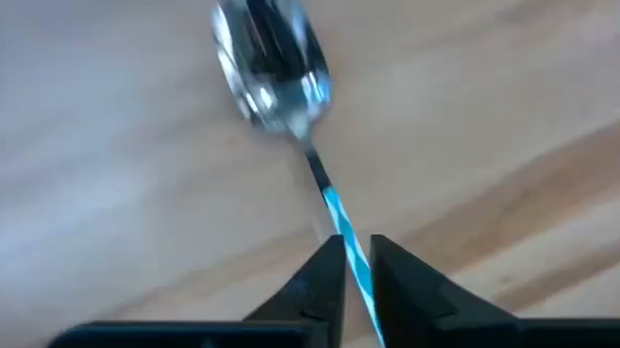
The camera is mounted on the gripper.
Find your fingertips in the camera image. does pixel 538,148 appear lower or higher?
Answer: Higher
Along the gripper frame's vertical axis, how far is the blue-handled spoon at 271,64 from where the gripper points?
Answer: Up: 5.7 centimeters
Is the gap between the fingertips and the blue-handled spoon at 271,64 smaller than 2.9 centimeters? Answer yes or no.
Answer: No
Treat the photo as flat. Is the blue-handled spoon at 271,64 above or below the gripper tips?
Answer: Above
